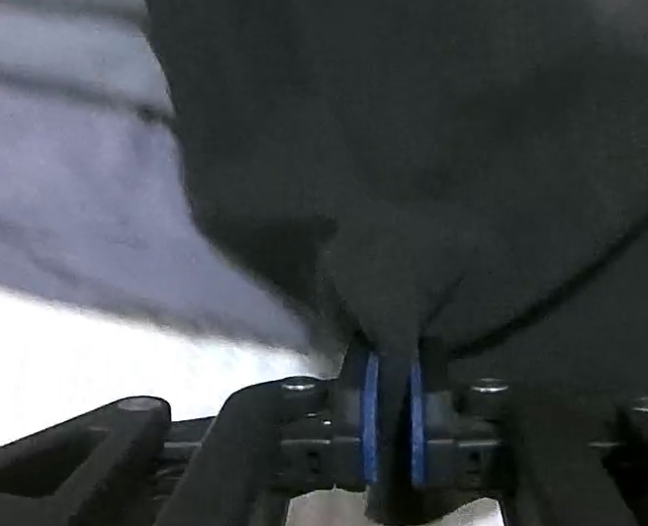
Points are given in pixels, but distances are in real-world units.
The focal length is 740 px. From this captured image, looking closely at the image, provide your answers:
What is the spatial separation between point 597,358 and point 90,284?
0.141 m

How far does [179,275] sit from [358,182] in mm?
55

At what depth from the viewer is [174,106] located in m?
0.204

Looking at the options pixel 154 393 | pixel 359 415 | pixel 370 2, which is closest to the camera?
pixel 359 415

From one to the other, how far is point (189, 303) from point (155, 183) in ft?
0.118

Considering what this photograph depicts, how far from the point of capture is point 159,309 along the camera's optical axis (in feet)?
0.639

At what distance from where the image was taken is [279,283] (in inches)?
7.92

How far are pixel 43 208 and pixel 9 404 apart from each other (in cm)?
5.5

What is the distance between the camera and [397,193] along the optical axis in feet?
0.661

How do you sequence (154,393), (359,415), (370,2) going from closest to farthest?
(359,415) < (154,393) < (370,2)

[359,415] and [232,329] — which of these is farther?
[232,329]

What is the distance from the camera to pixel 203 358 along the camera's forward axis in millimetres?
194

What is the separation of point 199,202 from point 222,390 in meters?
0.051

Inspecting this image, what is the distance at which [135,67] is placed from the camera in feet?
0.684

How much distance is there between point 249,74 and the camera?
0.675 ft

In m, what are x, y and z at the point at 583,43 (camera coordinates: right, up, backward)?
(0.082, 0.069, -0.216)

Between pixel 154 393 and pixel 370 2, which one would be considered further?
pixel 370 2

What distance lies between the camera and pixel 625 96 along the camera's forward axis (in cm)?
21.5

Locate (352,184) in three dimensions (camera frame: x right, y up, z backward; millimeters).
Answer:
(8, 21, -200)

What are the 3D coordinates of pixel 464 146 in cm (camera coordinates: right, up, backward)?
(4.0, 3.3, -20.7)

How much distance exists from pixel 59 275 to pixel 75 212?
0.060 ft

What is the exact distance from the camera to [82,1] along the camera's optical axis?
0.205 meters
